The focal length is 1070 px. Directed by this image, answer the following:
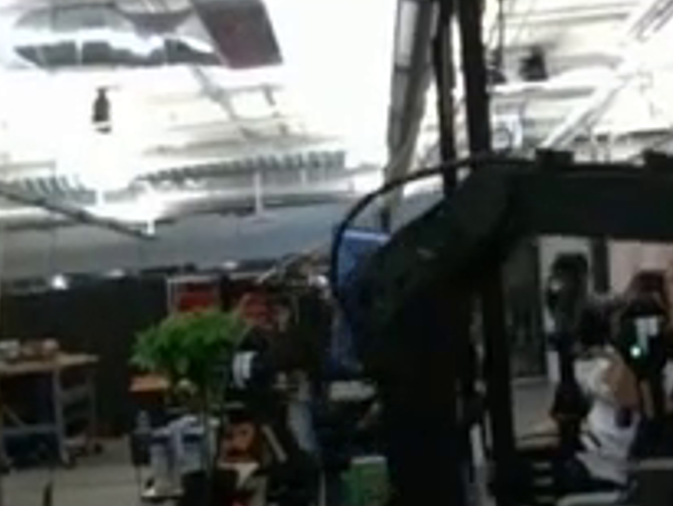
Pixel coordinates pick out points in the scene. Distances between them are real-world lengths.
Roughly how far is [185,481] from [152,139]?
375.3 centimetres

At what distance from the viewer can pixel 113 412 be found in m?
5.55

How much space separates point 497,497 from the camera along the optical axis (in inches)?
77.32

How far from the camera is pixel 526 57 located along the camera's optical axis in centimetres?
551.1

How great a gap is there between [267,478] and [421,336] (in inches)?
50.46

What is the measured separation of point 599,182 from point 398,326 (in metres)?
0.15

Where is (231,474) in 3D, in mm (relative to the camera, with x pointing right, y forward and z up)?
(-207, 2047, -435)

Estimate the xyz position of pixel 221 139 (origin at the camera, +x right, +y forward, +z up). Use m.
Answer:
(-0.608, 5.662, 0.578)

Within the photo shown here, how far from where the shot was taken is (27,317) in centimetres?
559.8

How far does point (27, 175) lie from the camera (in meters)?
5.66

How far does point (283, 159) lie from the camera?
5.67 metres

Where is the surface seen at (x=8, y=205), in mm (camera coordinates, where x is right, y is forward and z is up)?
(-1753, 5674, 244)

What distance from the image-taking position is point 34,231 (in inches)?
223.10

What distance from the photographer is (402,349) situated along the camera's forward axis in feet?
2.11

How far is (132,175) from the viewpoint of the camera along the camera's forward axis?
5.66 metres
